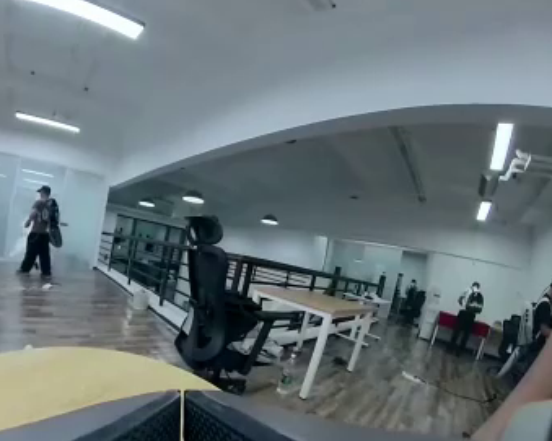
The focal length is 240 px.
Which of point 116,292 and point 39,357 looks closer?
point 39,357

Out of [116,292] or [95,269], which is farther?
[95,269]

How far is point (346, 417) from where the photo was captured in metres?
1.675

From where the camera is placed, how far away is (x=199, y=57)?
129.00 inches

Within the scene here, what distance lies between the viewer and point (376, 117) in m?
1.898

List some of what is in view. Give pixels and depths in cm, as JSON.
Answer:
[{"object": "office chair", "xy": [212, 293], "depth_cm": 123.3}]

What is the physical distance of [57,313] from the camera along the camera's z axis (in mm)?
1790

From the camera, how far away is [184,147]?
3.244 metres

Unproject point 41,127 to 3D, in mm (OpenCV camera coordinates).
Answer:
(-4904, -2460, 3823)

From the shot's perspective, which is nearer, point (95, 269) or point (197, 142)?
point (197, 142)

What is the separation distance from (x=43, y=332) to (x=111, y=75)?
167.92 inches

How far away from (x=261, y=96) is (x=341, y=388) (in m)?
2.988

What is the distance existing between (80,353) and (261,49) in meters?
3.225

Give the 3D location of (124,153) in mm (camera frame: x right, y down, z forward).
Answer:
(-3248, -1669, 4845)

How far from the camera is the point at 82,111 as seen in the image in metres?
4.344

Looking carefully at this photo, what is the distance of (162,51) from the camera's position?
3085 millimetres

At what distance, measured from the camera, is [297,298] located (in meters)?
2.286

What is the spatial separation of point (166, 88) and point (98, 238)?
3737 millimetres
